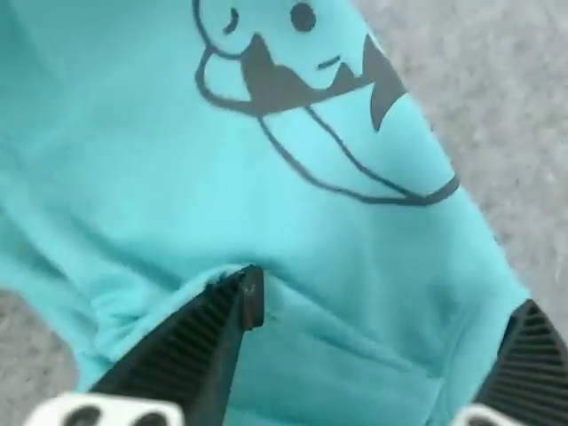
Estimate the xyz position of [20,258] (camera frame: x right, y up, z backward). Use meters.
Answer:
(-0.078, -0.013, -0.115)

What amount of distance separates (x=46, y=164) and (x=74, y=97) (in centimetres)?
2.2

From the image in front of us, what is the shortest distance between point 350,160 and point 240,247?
0.051 metres

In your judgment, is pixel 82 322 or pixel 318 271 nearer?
pixel 82 322

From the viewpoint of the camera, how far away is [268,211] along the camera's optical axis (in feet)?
0.448

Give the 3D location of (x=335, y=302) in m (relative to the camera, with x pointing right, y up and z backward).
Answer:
(0.015, -0.031, -0.141)

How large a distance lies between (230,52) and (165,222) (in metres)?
0.064

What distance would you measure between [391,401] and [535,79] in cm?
16.6

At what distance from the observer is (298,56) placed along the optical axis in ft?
0.492

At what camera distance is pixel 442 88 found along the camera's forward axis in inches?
7.01

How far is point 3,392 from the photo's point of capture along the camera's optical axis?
0.398 feet

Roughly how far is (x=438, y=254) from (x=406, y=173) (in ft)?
0.106

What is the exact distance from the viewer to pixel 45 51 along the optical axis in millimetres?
118

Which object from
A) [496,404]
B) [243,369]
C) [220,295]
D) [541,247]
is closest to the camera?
[496,404]

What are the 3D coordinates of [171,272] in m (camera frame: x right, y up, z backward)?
(-0.039, -0.019, -0.127)

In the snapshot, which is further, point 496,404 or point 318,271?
point 318,271

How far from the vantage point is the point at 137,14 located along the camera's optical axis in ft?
0.424

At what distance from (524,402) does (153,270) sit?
10.2 centimetres

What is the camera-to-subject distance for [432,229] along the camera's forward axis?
0.149m

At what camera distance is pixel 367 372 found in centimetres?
14.3

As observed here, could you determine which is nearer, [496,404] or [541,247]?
[496,404]

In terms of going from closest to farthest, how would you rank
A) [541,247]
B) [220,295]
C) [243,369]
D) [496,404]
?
[496,404], [220,295], [243,369], [541,247]

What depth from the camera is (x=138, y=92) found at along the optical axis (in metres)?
0.126
